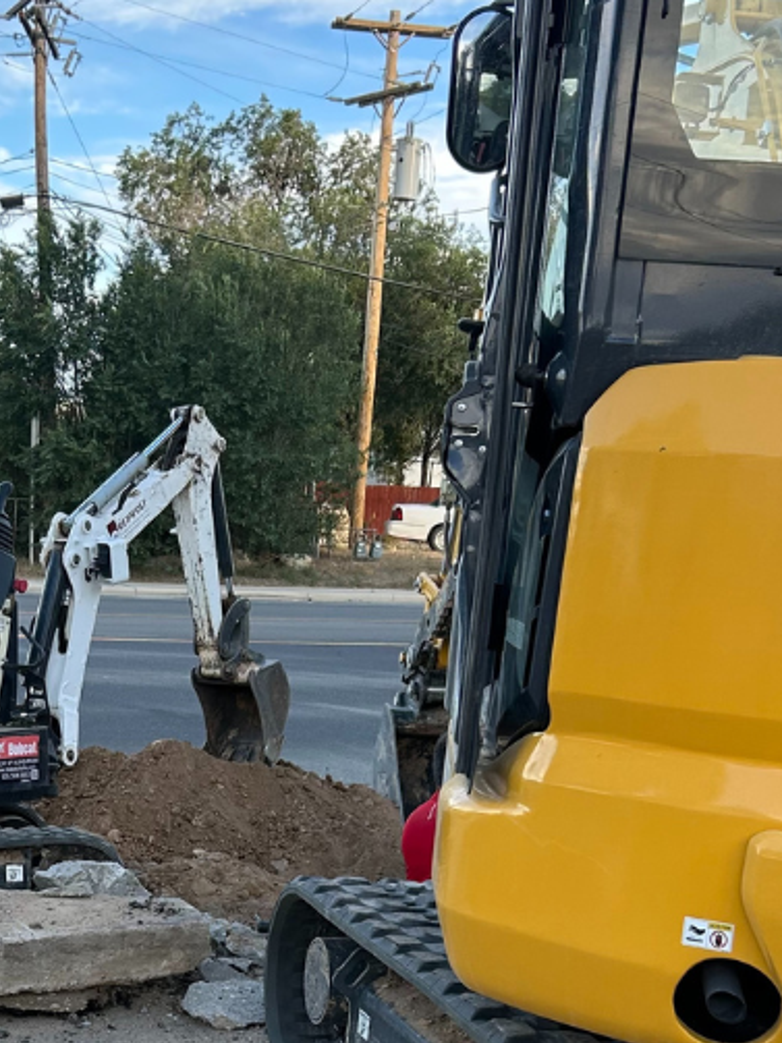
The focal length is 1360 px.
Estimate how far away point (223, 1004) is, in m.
4.664
